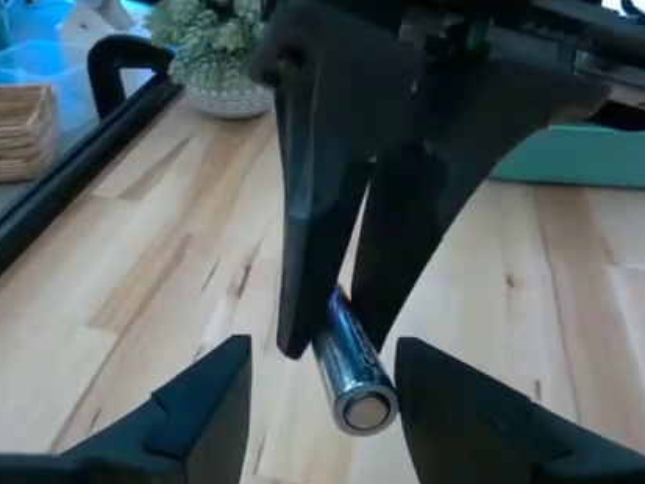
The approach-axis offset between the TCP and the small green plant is 12.4 in.
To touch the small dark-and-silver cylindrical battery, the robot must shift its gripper 0.2 in to the right, 0.1 in down and 0.3 in back.
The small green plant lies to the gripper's left.
